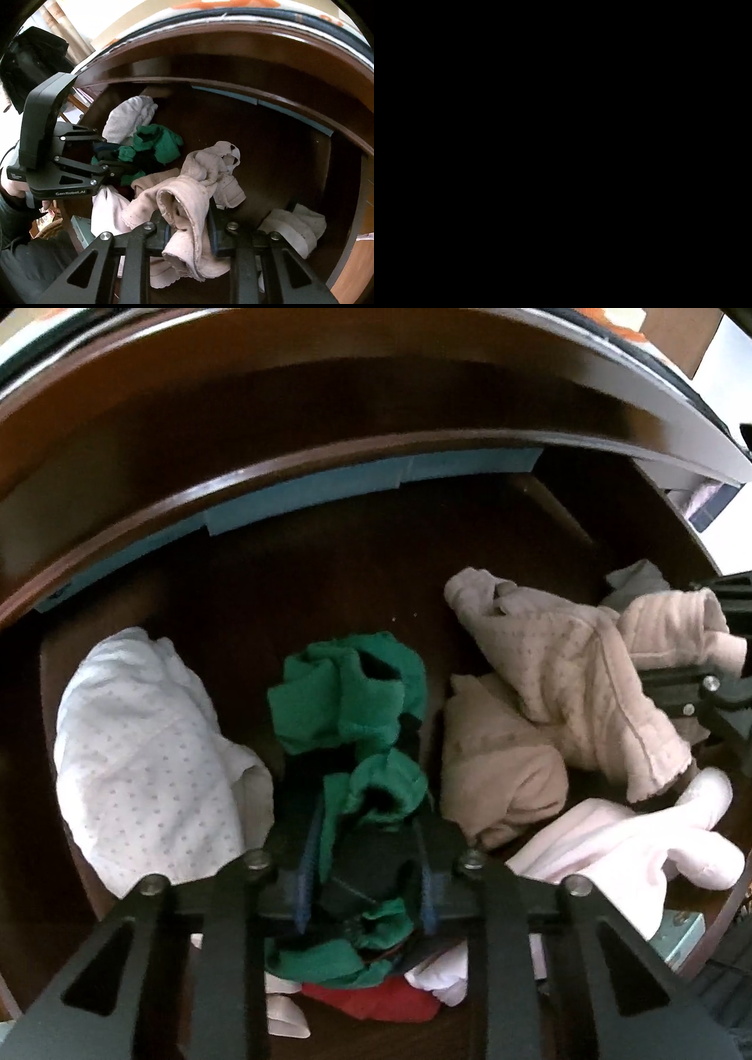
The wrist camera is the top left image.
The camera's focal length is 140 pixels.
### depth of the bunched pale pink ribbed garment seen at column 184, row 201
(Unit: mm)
I'd say 77 mm.

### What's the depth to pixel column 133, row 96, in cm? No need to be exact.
Roughly 28 cm.

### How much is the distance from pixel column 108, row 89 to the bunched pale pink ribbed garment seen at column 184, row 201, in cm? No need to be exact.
27 cm or so.

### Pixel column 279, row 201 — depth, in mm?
Approximately 130 mm.

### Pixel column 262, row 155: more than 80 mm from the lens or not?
Yep

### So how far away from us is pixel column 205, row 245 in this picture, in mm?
Roughly 77 mm.

